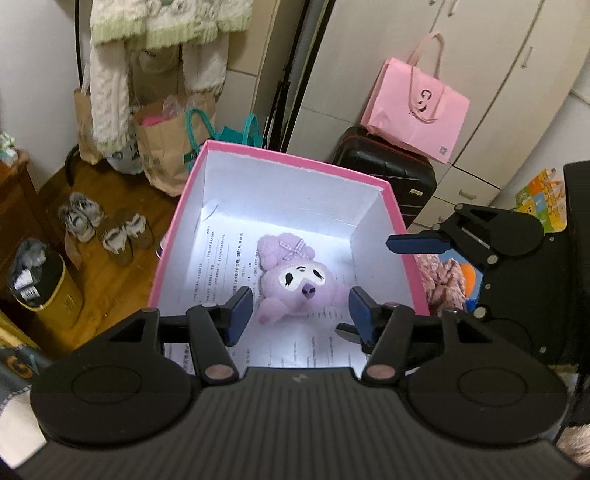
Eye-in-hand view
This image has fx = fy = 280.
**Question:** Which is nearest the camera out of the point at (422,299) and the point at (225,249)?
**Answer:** The point at (422,299)

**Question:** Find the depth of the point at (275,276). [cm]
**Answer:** 26.7 centimetres

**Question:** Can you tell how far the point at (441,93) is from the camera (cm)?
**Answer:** 73.2 centimetres

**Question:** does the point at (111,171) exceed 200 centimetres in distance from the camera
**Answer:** No

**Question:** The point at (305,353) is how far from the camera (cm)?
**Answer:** 25.7 centimetres

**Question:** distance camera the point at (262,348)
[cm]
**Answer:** 24.8 centimetres

